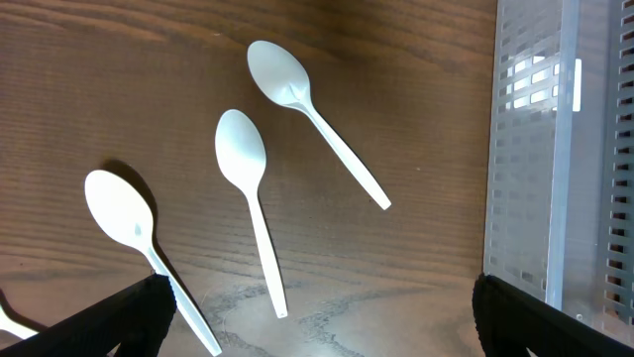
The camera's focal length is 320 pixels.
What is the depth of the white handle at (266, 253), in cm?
25.7
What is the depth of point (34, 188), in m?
0.240
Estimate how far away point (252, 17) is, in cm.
25.1
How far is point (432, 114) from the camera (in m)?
0.266
